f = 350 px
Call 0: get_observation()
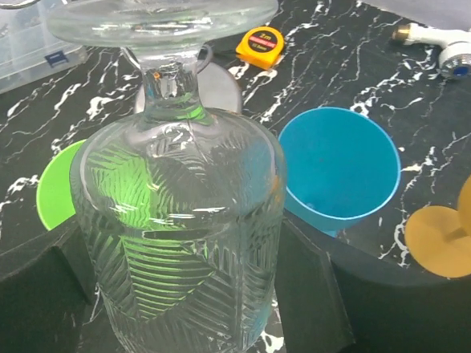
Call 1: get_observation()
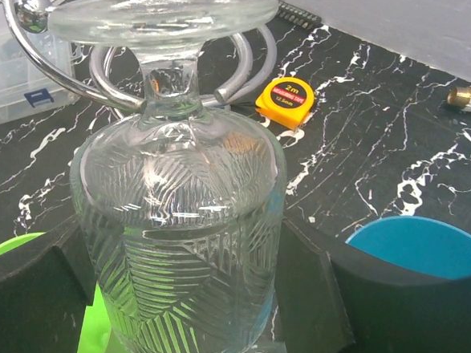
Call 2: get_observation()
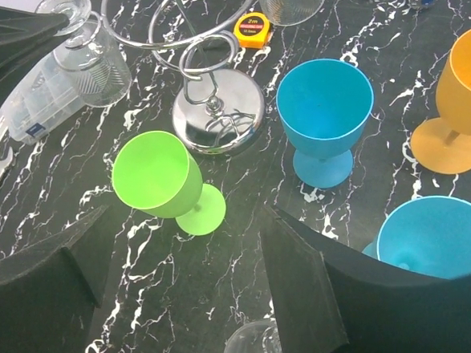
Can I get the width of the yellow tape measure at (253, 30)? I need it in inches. 2.3 inches
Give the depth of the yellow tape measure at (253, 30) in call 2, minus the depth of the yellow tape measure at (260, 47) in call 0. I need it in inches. 3.0 inches
